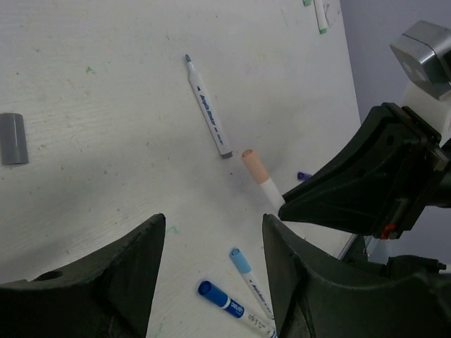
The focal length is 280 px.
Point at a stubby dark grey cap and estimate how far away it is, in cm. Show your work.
Pixel: (13, 142)
Edge pixels: (10, 113), (15, 164)
Size in the image = sqrt((15 - 10)^2 + (164 - 113)^2) = 51 px
Real size: about 3.0 cm
Distance from the camera = focal length * real size / size in the image = 280 * 3.0 / 51 = 16.5 cm
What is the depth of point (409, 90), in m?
0.210
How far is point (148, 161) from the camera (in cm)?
23.5
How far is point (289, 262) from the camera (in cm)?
8.8
